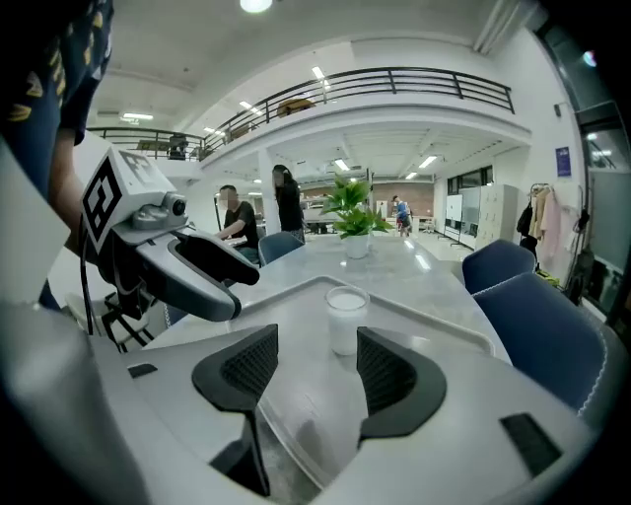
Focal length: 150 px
Q: Depth comparison between the spot at x=286, y=237 and the spot at x=338, y=371: which is farther?
A: The spot at x=286, y=237, by depth.
Q: Distance of the spot at x=267, y=318 relative to the spot at x=286, y=237? I need it in cm.
A: My estimate is 71.7 centimeters.
Q: Is the spot at x=200, y=334 less than 50 centimeters away from where the picture was taken?
A: yes
